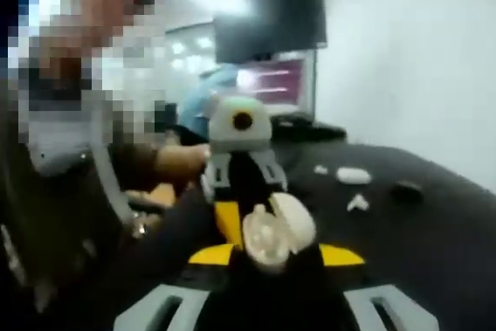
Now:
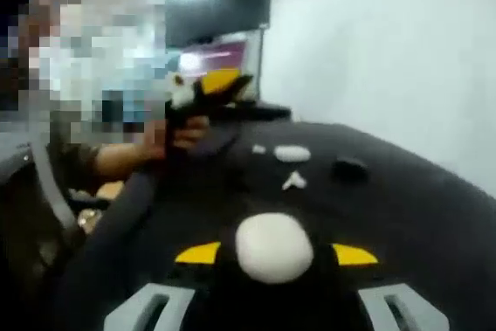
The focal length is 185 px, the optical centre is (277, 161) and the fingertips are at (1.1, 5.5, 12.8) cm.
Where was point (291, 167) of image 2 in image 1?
[353, 189]
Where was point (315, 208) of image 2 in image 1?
[372, 230]
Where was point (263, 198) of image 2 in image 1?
[323, 218]
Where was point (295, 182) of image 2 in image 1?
[358, 204]
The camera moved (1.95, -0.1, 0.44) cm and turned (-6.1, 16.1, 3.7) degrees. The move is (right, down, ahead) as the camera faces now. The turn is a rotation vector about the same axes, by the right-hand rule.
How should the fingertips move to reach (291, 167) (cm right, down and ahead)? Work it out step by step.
Same point in image 1: (353, 189)
Lens distortion: small
With the camera's turn undone = (353, 189) rotated by (6.1, -16.1, -3.7) degrees = (298, 165)
Parallax in x = 298 - 291 = 7 px, too small to triangulate
Estimated depth ~ 30.5 cm
Right of the camera = (x - centre x) * depth / focal length = (291 - 277) * 30.5 / 185 = 2.3 cm
Down from the camera = (y - centre y) * depth / focal length = (167 - 161) * 30.5 / 185 = 1.0 cm
Offset = (right, down, depth) - fingertips = (2.3, 1.0, 30.5) - (1.1, 5.5, 12.8) = (1.2, -4.5, 17.7) cm
Is that point where the fingertips would close? no
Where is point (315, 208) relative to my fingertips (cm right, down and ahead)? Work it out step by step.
Same point in image 1: (372, 230)
Lens distortion: too large to triangulate
Estimated depth ~ 19.8 cm
Right of the camera ~ 4.3 cm
Down from the camera ~ 5.2 cm
Offset = (right, down, depth) - fingertips = (4.3, 5.2, 19.8) - (1.1, 5.5, 12.8) = (3.2, -0.3, 7.0) cm
Is that point where the fingertips would close? no
